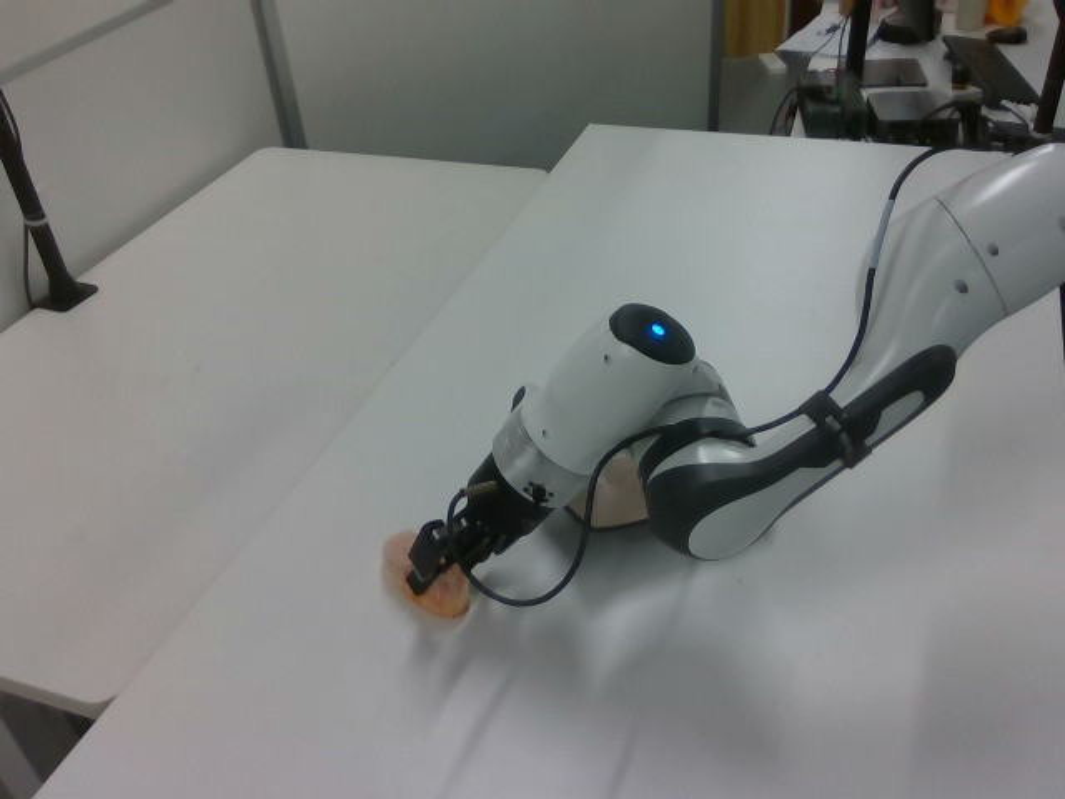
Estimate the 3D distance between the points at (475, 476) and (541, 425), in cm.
10.3
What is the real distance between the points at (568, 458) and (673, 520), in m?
0.097
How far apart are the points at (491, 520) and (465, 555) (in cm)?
5.6
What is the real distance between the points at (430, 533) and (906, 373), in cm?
40.5
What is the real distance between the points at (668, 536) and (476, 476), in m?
0.181
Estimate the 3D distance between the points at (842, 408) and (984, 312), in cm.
12.7
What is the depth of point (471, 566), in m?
0.970
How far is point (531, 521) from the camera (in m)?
0.869
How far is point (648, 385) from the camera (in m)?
0.763
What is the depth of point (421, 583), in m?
0.935
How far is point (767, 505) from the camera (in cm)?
77.0
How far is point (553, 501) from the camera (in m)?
0.841
